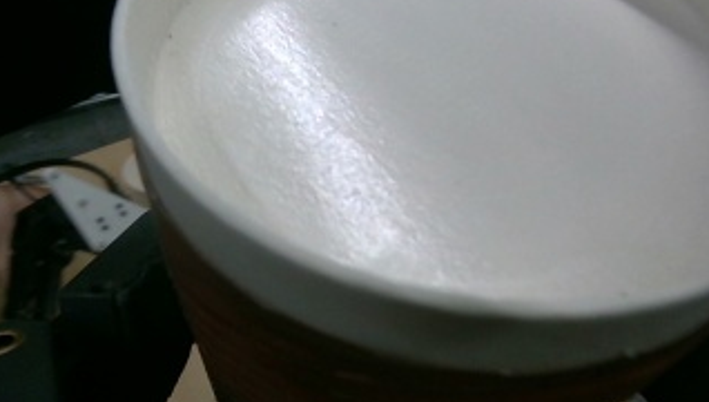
estimated depth of the point at [63, 224] - 374mm
camera-to-point at [99, 313] distance - 63mm
farther from viewpoint the point at [7, 376] vs the point at [99, 235] - the point at [99, 235]
the point at [125, 307] depth from viewpoint - 64mm
the point at [125, 307] → the point at [7, 376] length - 14mm
